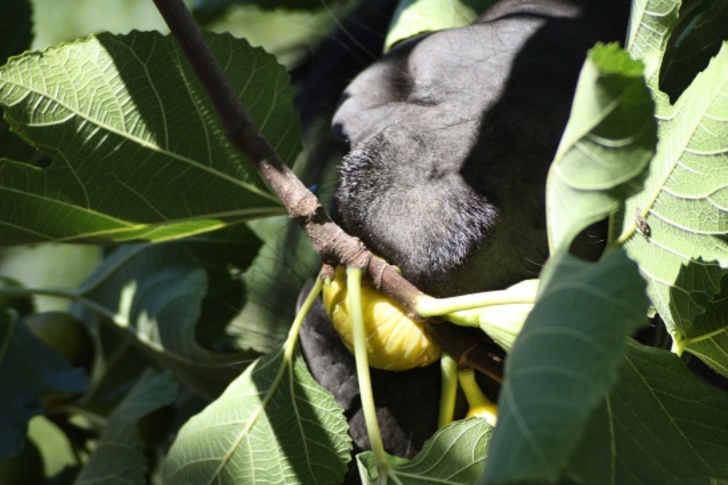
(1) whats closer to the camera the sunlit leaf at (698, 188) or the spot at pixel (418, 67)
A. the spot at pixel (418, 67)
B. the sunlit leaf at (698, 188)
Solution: B
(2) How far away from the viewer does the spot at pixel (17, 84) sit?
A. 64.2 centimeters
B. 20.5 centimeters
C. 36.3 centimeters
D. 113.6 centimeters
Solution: A
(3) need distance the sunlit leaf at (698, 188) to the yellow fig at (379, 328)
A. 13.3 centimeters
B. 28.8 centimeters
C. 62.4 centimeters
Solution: A
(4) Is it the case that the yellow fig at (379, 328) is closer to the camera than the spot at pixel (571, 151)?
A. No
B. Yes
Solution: A
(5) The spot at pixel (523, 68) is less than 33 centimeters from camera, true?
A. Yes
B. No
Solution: B
